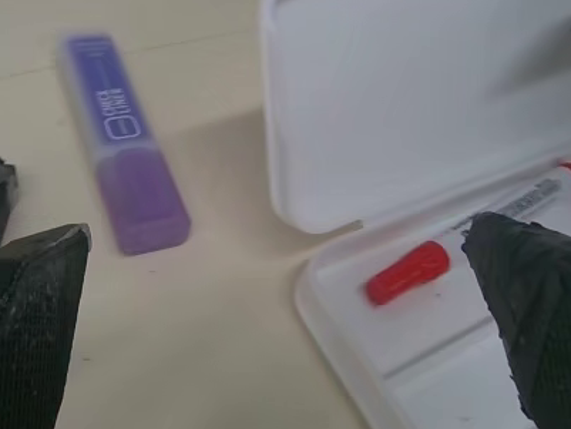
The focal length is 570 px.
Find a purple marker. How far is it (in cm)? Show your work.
Position in the image: (124, 141)
Endpoints: (87, 152), (149, 132)
Span in pixels = sqrt((149 - 87)^2 + (152 - 132)^2) = 65 px
Real span: about 2.5 cm
Depth = focal length * real span / span in pixels = 570 * 2.5 / 65 = 21.9 cm
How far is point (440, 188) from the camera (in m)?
0.237
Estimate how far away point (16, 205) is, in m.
0.214
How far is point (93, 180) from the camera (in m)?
0.229
